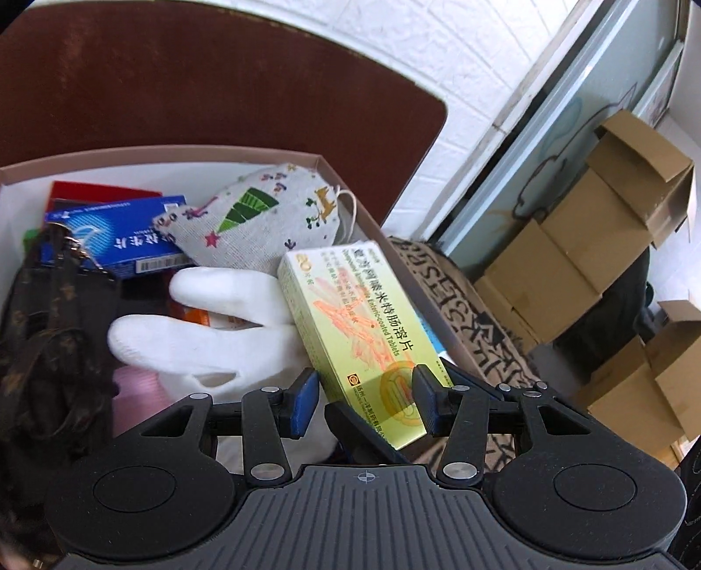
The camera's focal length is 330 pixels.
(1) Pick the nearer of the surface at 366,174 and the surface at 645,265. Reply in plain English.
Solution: For the surface at 366,174 versus the surface at 645,265, closer to the camera is the surface at 366,174.
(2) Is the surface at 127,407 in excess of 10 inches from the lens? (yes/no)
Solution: No
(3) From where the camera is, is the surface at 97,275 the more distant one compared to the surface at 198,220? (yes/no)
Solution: No
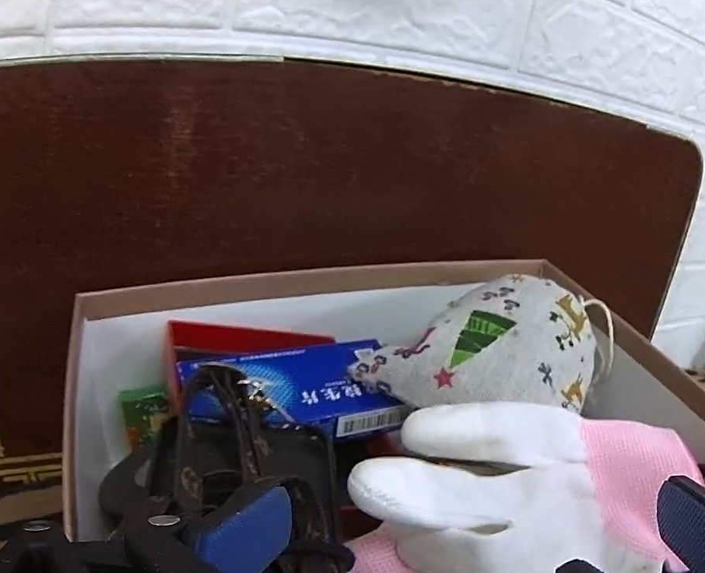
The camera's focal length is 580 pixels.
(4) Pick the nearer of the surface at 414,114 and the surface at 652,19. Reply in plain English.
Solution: For the surface at 414,114 versus the surface at 652,19, closer to the camera is the surface at 414,114.
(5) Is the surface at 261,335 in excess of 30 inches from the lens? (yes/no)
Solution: No
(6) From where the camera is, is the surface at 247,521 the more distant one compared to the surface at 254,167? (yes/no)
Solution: No
